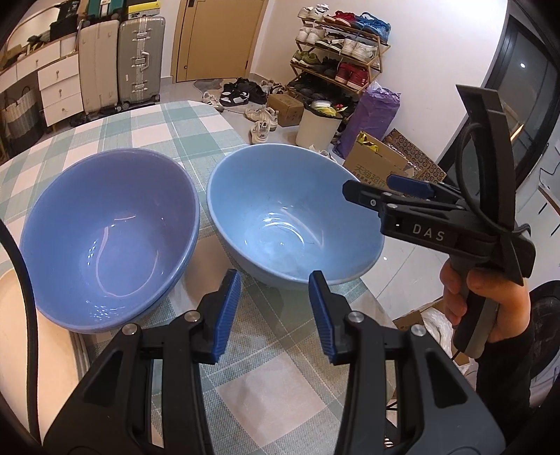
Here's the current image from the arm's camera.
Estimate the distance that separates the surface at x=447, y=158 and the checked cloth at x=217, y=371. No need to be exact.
around 198 cm
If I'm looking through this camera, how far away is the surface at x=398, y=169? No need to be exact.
around 108 cm
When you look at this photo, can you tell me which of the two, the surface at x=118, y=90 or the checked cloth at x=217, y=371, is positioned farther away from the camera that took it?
the surface at x=118, y=90
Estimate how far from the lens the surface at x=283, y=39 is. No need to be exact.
around 187 cm
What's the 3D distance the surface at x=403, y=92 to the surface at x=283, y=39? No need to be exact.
around 154 cm
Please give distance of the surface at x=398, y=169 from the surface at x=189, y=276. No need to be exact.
around 123 cm
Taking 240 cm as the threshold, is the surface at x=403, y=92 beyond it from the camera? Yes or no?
no
